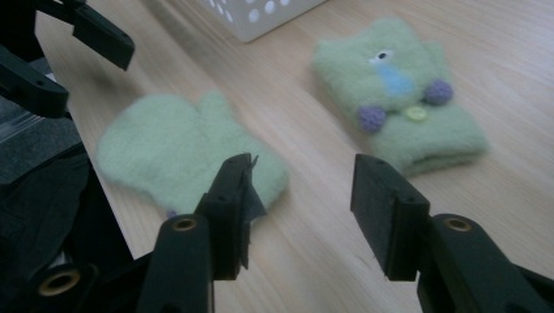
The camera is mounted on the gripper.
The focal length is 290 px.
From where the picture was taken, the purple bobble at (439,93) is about 16.1 cm away.
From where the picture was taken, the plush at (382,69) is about 17.2 cm away.
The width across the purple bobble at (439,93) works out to 1.6 cm.
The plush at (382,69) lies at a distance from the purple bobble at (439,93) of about 3.5 cm.
